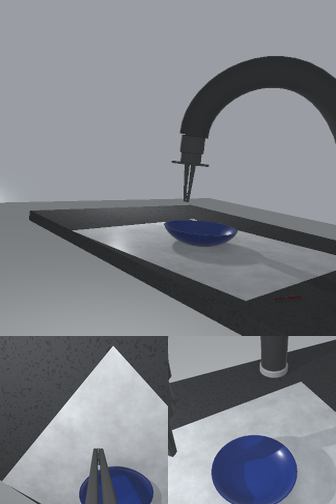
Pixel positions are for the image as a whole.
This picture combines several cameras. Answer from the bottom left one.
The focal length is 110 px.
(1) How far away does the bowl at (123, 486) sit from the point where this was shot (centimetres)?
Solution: 27.9 centimetres, roughly.
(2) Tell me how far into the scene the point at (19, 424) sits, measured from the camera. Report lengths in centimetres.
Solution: The point at (19, 424) sits about 25.4 centimetres away.
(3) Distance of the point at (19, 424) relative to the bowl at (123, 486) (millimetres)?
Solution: ~298 millimetres
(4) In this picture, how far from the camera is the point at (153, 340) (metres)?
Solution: 0.169 metres, roughly.
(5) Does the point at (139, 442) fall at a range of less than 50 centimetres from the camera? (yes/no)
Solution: yes
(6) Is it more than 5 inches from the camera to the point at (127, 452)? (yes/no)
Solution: yes
